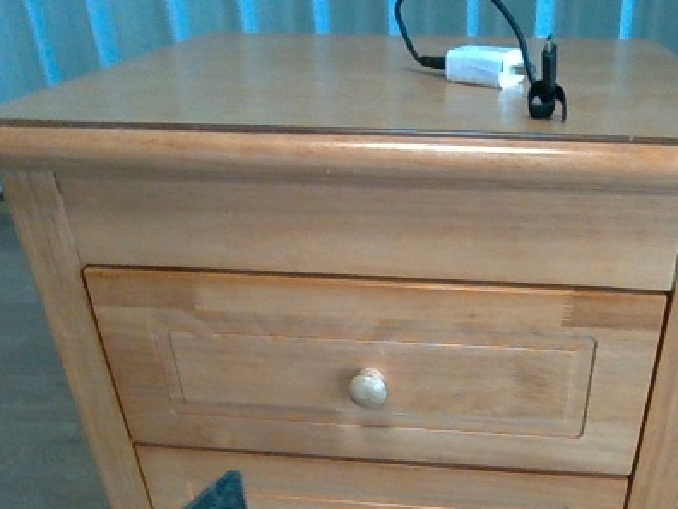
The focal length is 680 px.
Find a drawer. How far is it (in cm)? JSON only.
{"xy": [492, 377], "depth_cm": 45.0}
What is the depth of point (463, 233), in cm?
40.2
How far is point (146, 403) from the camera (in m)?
0.492
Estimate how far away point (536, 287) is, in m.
0.418
